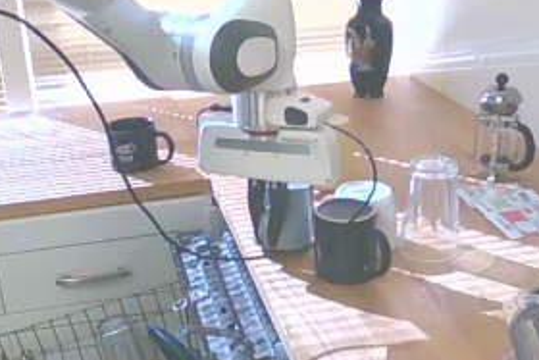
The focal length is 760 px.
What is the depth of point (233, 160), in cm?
102.6
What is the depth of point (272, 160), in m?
1.00
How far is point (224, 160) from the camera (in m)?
1.03
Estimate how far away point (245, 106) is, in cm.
96.2
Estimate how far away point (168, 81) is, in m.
0.92
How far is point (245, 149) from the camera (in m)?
1.01
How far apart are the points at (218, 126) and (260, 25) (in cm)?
17.6
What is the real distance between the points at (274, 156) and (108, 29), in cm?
27.1
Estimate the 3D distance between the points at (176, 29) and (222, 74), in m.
0.09
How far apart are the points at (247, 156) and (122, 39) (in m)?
0.23
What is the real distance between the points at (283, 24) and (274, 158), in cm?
17.4
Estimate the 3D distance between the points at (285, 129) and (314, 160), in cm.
5.4
